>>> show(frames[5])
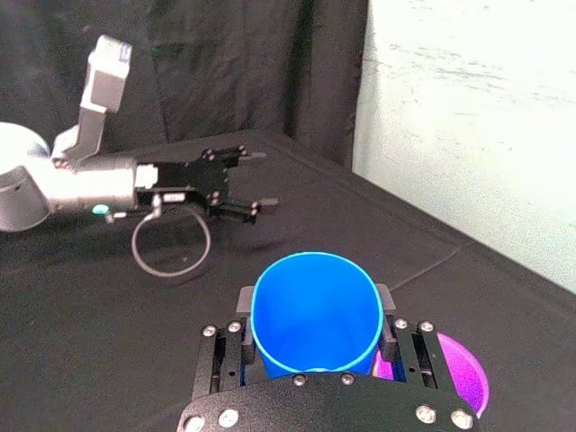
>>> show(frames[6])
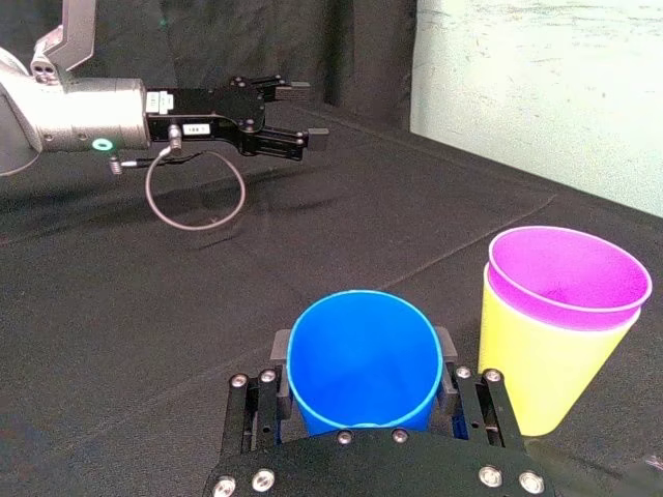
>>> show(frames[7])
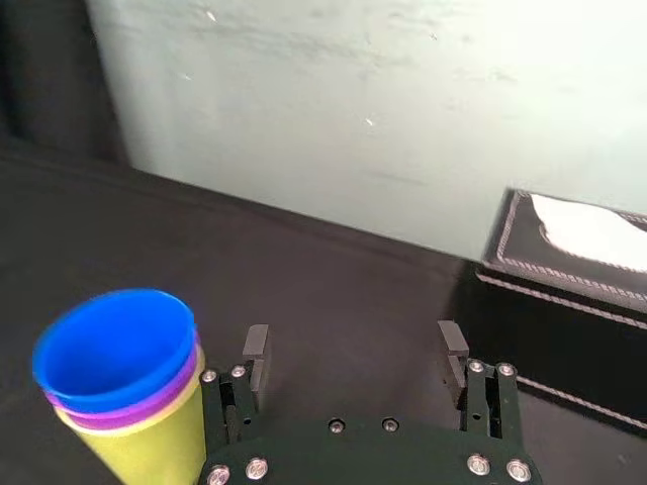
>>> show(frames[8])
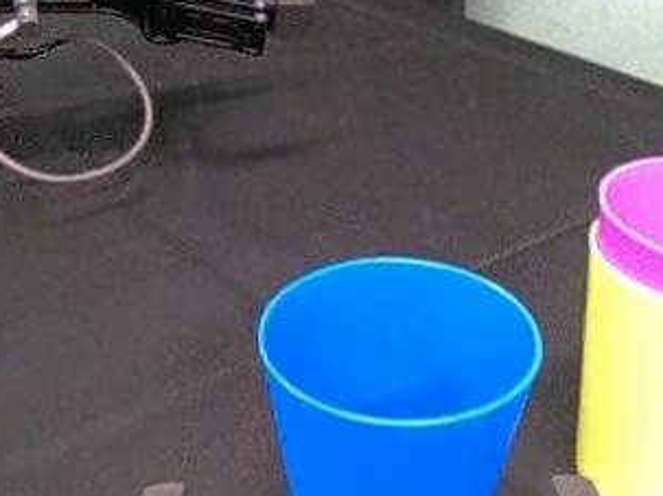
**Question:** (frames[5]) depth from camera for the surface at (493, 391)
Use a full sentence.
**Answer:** From where the picture was taken, the surface at (493, 391) is about 30.2 centimeters away.

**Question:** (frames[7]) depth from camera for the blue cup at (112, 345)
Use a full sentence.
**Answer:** The blue cup at (112, 345) lies at roughly 20.3 centimeters from the camera.

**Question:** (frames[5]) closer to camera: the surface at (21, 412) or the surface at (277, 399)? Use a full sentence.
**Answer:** Between the surface at (277, 399) and the surface at (21, 412), the nearer to the camera turns out to be the surface at (277, 399).

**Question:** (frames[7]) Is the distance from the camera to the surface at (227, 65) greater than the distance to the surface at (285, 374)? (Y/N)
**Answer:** Y.

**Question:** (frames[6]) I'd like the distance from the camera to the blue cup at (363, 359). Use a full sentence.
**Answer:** The camera is separated from the blue cup at (363, 359) by 19.5 centimeters.

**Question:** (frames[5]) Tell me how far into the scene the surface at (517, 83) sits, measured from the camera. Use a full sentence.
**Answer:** The range from the camera to the surface at (517, 83) is 63.5 centimeters.

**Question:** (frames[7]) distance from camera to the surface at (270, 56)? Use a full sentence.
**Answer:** The camera sees the surface at (270, 56) at a depth of 68.9 centimeters.

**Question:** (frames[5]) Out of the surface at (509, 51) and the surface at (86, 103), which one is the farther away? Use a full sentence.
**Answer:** Depth comparison of the surface at (509, 51) and the surface at (86, 103): the farther is the surface at (509, 51).

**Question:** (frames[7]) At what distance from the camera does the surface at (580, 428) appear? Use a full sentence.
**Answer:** The distance from the camera to the surface at (580, 428) is 25.8 centimeters.

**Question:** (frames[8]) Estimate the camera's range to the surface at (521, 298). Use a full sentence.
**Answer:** Measured from the camera, the surface at (521, 298) is 35.5 centimeters away.

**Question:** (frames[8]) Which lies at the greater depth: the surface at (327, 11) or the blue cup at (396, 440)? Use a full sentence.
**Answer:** For the surface at (327, 11) versus the blue cup at (396, 440), the deeper object is the surface at (327, 11).

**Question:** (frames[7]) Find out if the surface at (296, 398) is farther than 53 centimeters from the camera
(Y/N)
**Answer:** N.

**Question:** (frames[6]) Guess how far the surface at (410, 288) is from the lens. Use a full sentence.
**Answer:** Judging by eye, the surface at (410, 288) is 31.2 centimeters from the camera.

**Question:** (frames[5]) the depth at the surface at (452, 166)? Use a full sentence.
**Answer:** The camera depth at the surface at (452, 166) is 79.8 centimeters.

